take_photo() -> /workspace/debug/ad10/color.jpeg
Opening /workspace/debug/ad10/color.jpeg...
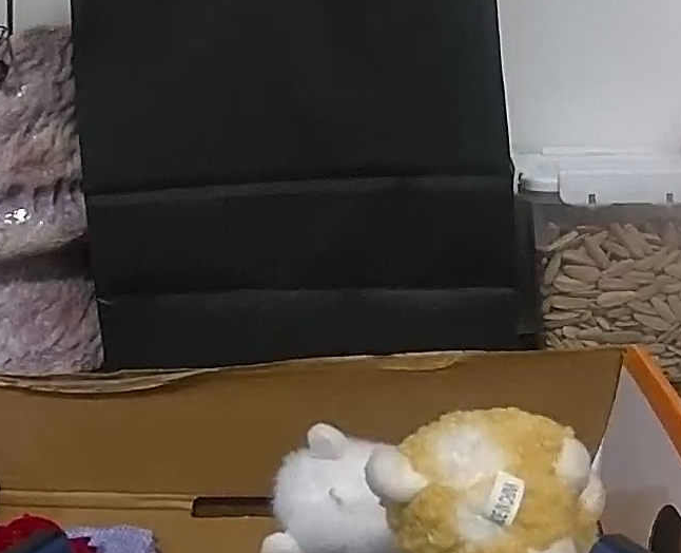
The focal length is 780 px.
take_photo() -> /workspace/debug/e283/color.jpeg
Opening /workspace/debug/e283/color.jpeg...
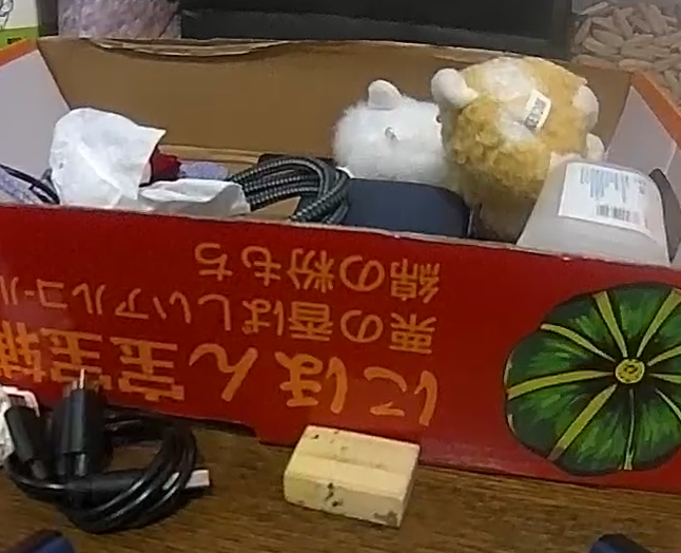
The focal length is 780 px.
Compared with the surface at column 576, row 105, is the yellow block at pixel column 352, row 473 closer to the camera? yes
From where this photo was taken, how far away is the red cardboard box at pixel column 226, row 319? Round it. 20 centimetres
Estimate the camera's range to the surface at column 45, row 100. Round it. 41 centimetres
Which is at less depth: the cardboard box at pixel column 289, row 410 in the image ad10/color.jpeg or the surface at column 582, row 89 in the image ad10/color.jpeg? the cardboard box at pixel column 289, row 410 in the image ad10/color.jpeg
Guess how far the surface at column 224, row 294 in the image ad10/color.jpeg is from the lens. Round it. 47 centimetres
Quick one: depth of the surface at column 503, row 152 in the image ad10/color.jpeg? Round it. 41 centimetres
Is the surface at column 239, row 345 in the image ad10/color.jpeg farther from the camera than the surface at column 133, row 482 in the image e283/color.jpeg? yes
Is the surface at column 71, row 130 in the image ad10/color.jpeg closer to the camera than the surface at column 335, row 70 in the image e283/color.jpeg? no
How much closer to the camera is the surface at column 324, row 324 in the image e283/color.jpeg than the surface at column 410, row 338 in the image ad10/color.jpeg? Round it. 25 centimetres
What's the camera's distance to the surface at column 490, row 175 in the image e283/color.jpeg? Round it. 28 centimetres
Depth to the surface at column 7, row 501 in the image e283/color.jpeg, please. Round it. 20 centimetres
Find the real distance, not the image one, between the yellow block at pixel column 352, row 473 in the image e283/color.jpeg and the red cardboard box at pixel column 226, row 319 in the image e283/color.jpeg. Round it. 5 centimetres
